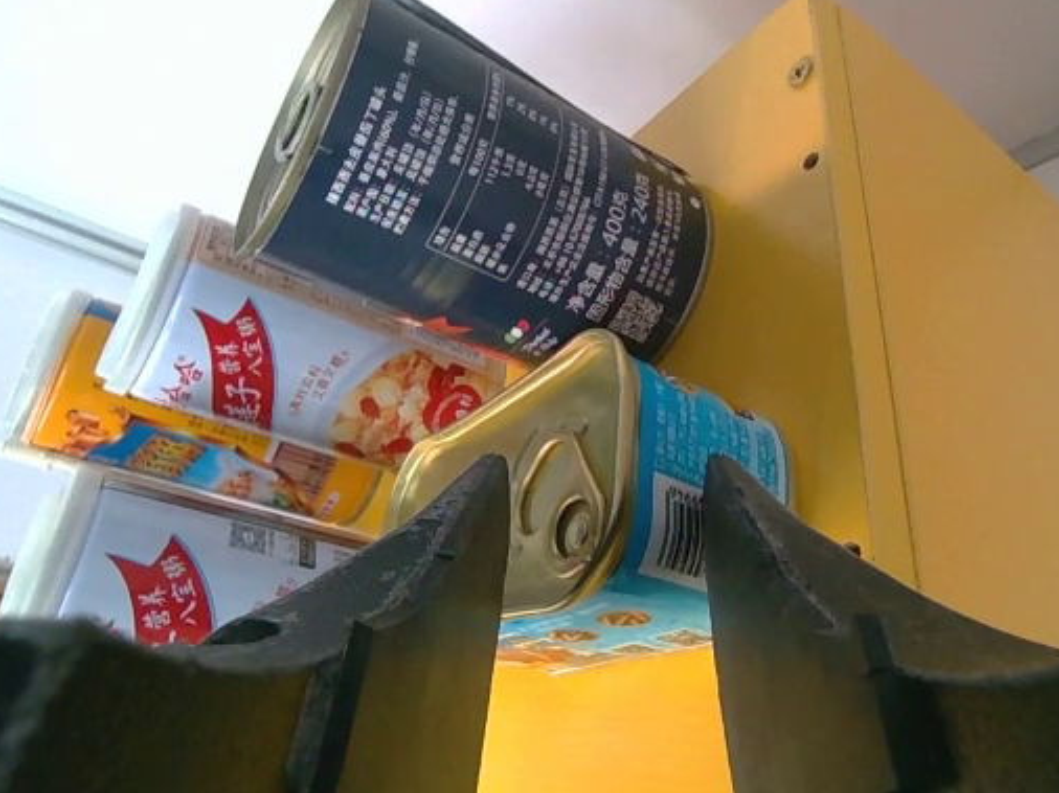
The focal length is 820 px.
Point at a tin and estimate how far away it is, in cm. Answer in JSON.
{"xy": [59, 419], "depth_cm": 30.8}
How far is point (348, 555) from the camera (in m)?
0.252
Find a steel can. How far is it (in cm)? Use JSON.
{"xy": [427, 183], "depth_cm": 18.1}
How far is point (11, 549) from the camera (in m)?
0.759
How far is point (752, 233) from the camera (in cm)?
21.5
